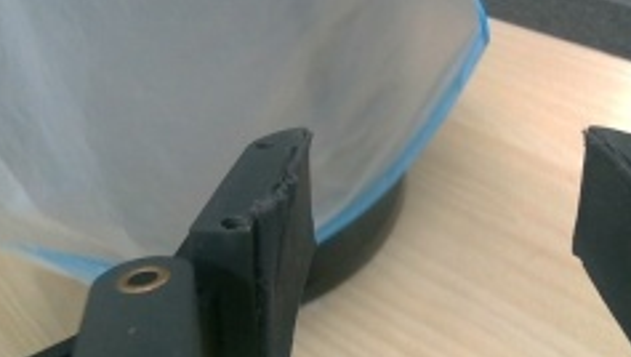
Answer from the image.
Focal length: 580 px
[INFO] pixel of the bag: (123,9)
